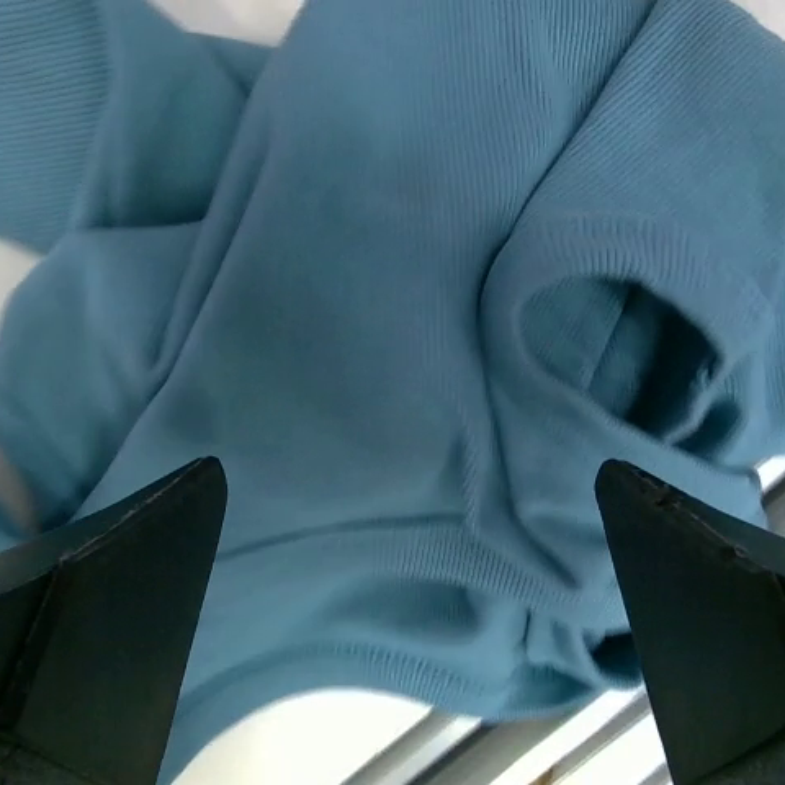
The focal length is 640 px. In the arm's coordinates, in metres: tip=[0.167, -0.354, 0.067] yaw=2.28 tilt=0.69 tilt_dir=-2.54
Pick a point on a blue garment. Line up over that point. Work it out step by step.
Blue garment: pixel (434, 257)
Spot straight below the gripper: (411, 462)
Gap right in the picture ≈ 0.005 m
Gap up in the picture ≈ 0.051 m
Picture right, in the arm's axes = (cos(yaw), sin(yaw)) = (cos(2.28), sin(2.28)) = (-0.651, 0.759)
Picture up, in the arm's axes = (-sin(yaw), cos(yaw)) = (-0.759, -0.651)
Move = gap right × picture right + gap up × picture up = 0.005 × (-0.651, 0.759) + 0.051 × (-0.759, -0.651) = (-0.042, -0.029) m
Goal = tip + move = (0.167, -0.354) + (-0.042, -0.029) = (0.125, -0.383) m
Distance to move = √((-0.042)² + (-0.029)²) = 0.051 m
Lined up to begin with (within 0.02 m)? 0.051 ≥ 0.02, so no
